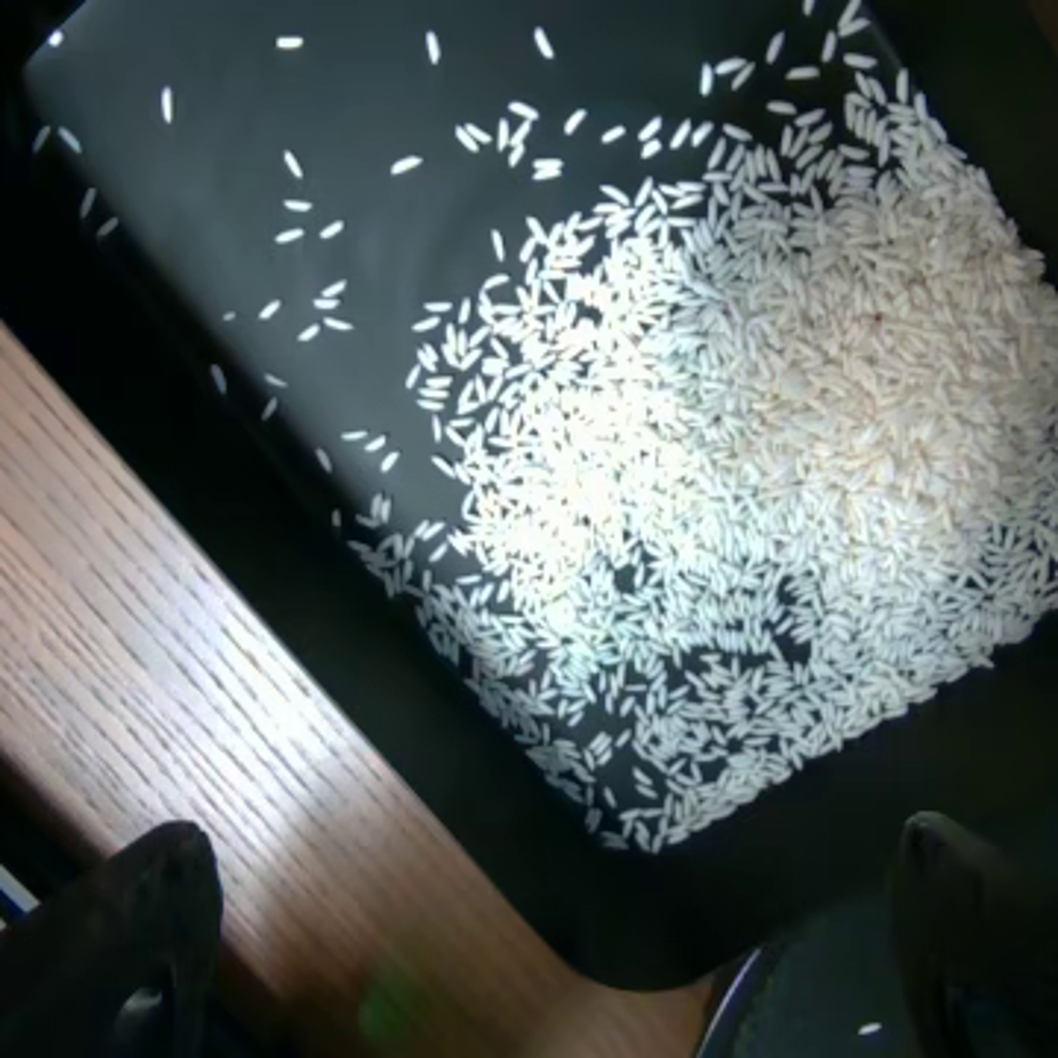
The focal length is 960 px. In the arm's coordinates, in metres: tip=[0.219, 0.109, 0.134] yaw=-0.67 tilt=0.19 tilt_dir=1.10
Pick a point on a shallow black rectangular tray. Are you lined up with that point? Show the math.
Shallow black rectangular tray: at (648, 915)
Where the gripper would land: (569, 511)
Offset right in the picture ≈ 0.022 m
Offset up in the picture ≈ -0.102 m
Picture right, in the arm's axes = (cos(yaw), sin(yaw)) = (cos(-0.67), sin(-0.67)) = (0.784, -0.621)
Picture up, in the arm's axes = (-sin(yaw), cos(yaw)) = (0.621, 0.784)
Move = offset right · picture right + offset up · picture up = 0.022 · (0.784, -0.621) + (-0.102) · (0.621, 0.784) = (-0.046, -0.094) m
Goal = tip + move = (0.219, 0.109) + (-0.046, -0.094) = (0.173, 0.015) m
Distance to move = √((-0.046)² + (-0.094)²) = 0.105 m
Lined up (within 0.02 m)? 0.105 ≥ 0.02, so no
